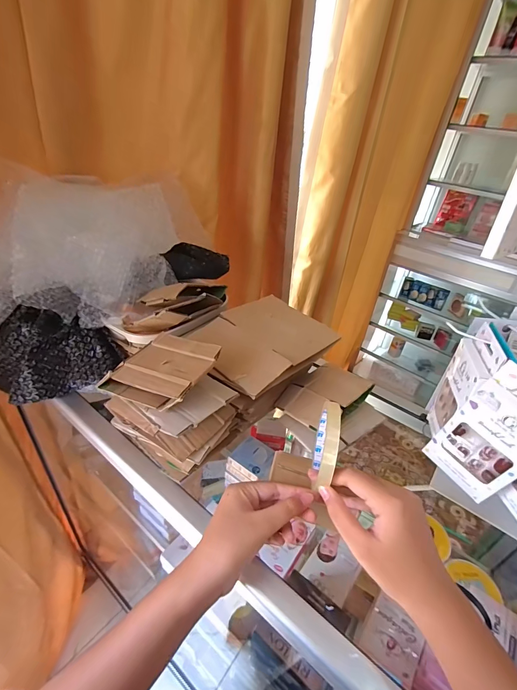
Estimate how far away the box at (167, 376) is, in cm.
42.8
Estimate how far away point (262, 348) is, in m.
0.509
